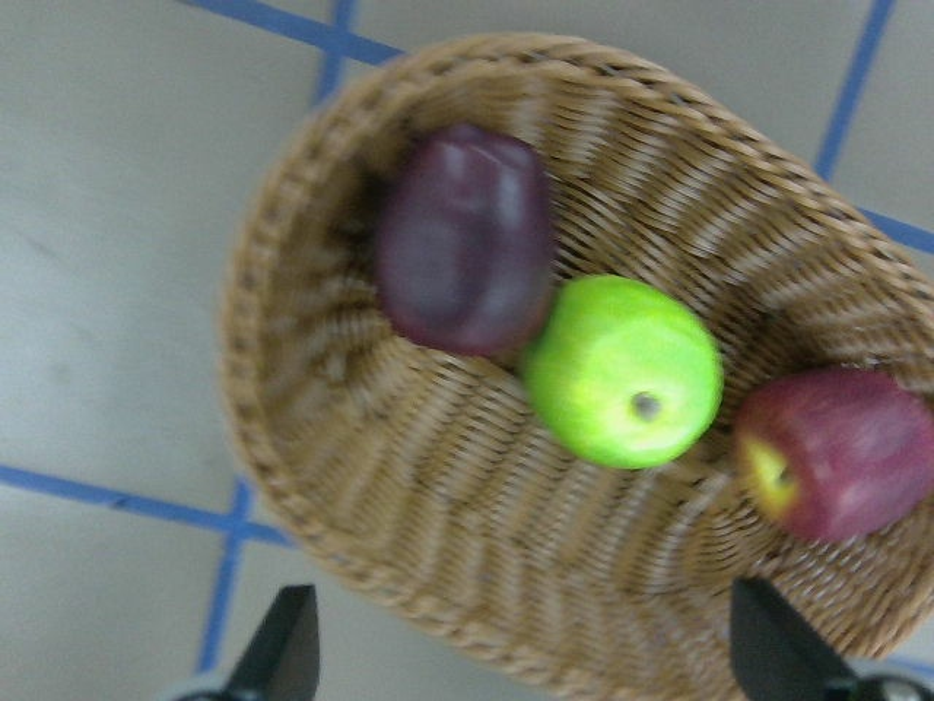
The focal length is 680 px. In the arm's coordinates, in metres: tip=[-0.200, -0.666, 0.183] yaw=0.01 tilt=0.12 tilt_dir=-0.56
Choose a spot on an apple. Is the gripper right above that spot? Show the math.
Apple: at (835, 441)
Going straight down, the gripper lands at: (461, 411)
Offset right in the image ≈ 0.153 m
Offset up in the image ≈ -0.007 m
Image right, in the arm's axes = (cos(yaw), sin(yaw)) = (cos(0.01), sin(0.01)) = (1.000, 0.010)
Image up, in the arm's axes = (-sin(yaw), cos(yaw)) = (-0.010, 1.000)
Move = offset right · image right + offset up · image up = 0.153 · (1.000, 0.010) + (-0.007) · (-0.010, 1.000) = (0.153, -0.005) m
Goal = tip + move = (-0.200, -0.666) + (0.153, -0.005) = (-0.047, -0.671) m
Distance to move = √(0.153² + (-0.005)²) = 0.153 m
Lined up (within 0.02 m)? 0.153 ≥ 0.02, so no
